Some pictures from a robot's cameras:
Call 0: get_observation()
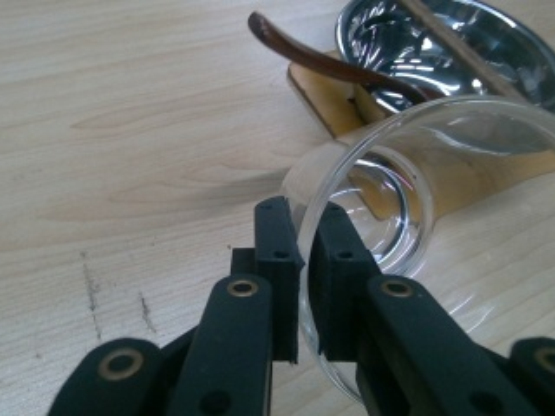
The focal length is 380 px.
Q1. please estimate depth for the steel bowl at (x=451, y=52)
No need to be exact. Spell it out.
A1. twenty-one centimetres

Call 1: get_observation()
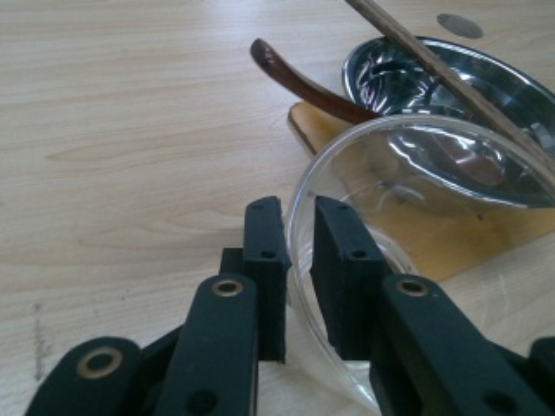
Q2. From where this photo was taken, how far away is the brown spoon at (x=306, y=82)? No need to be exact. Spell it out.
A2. thirteen centimetres

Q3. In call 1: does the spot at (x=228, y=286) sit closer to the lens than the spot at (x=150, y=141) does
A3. yes

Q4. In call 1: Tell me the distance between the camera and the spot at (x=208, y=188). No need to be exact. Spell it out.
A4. twenty centimetres

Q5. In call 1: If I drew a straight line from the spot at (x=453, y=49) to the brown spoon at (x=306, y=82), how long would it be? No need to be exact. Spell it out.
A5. sixteen centimetres

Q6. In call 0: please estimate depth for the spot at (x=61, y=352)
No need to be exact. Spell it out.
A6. fifteen centimetres

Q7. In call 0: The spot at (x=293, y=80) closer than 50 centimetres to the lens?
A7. yes

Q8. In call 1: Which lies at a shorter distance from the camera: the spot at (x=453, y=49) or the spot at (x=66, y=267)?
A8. the spot at (x=66, y=267)

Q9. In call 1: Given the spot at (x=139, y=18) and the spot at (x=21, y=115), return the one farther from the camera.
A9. the spot at (x=139, y=18)

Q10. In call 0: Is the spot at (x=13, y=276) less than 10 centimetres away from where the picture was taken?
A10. no

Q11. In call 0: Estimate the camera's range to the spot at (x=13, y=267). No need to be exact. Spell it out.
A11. sixteen centimetres

